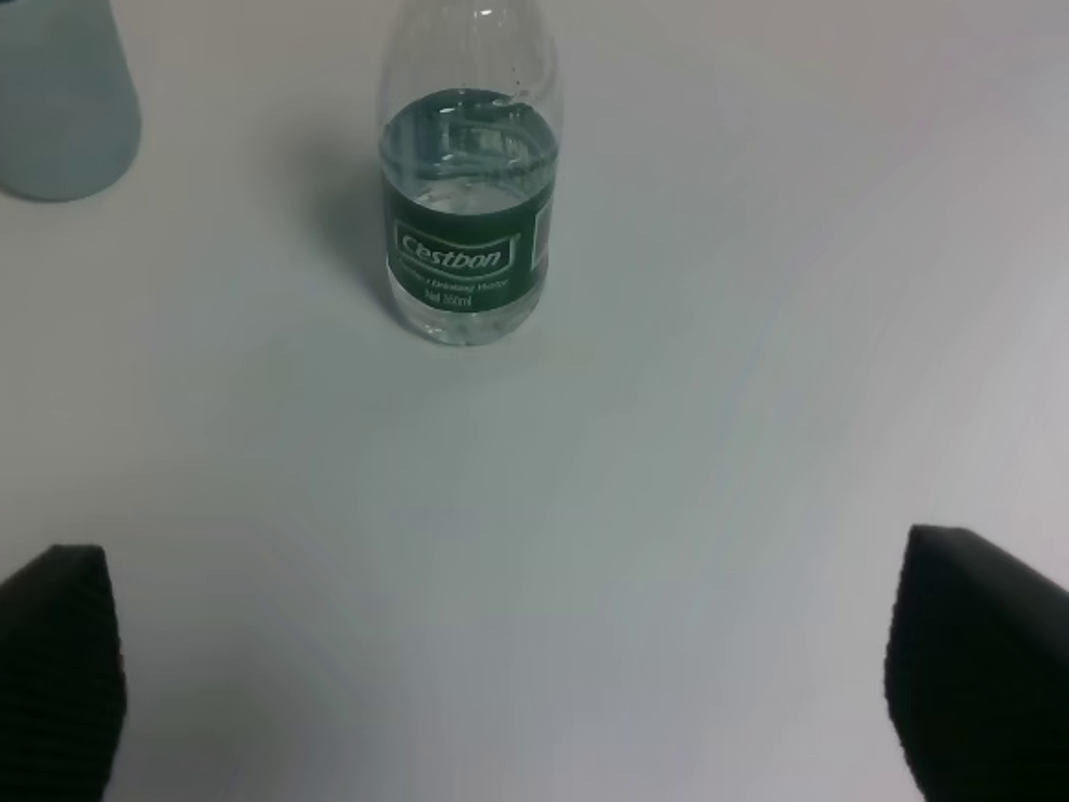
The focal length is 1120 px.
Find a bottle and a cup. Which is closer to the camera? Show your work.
Bottle: pixel (470, 94), depth: about 33.0 cm
Cup: pixel (65, 92), depth: about 41.2 cm
Compare the depths: 33.0 < 41.2
Closer to the camera: bottle
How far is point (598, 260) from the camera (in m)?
0.455
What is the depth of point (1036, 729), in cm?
9.5
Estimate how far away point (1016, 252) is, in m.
0.468
